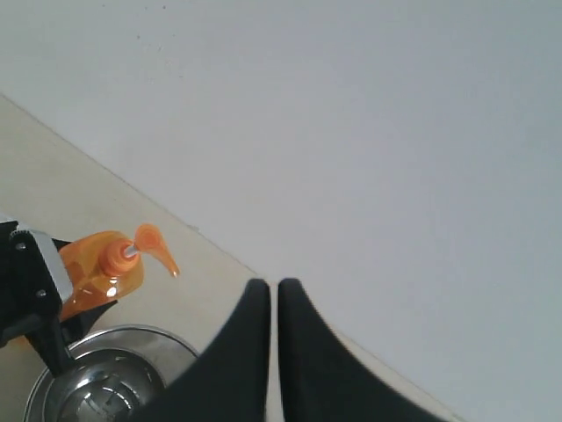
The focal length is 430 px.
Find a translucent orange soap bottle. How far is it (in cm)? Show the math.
Position in the image: (102, 261)
Edges: (96, 233), (120, 296)
Apparent size = sqrt((120 - 96)^2 + (296 - 233)^2) = 67 px
Actual size: about 7.4 cm
Depth = focal length * actual size / apparent size = 430 * 7.4 / 67 = 47.5 cm
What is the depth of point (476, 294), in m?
0.65
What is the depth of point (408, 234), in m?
0.65
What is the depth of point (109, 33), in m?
0.70
